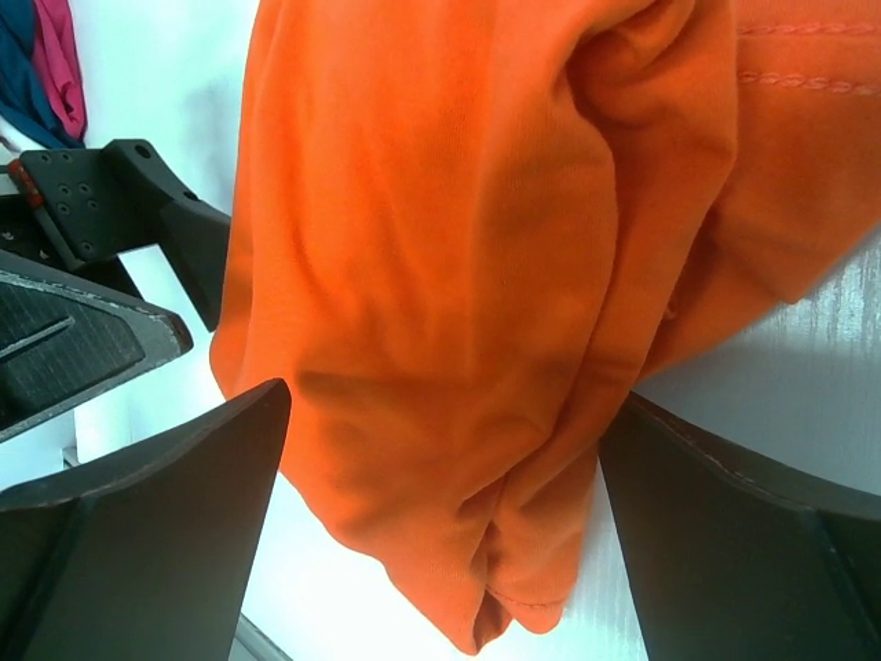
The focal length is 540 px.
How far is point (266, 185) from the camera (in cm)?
14.4
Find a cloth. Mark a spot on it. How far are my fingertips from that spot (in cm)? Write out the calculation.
Where the fingertips would meet: at (435, 406), depth: about 14.9 cm
Cloth: at (57, 62), depth: about 47.5 cm
Forward = object depth - fingertip depth = 47.5 - 14.9 = 32.6 cm
Right of the fingertips: about -34.1 cm
Down from the fingertips: about -26.8 cm
Straight-line distance = sqrt(forward^2 + right^2 + down^2) = sqrt(32.6^2 + (-34.1)^2 + (-26.8)^2) = 54.3 cm
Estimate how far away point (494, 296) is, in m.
0.12
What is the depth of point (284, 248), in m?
0.15
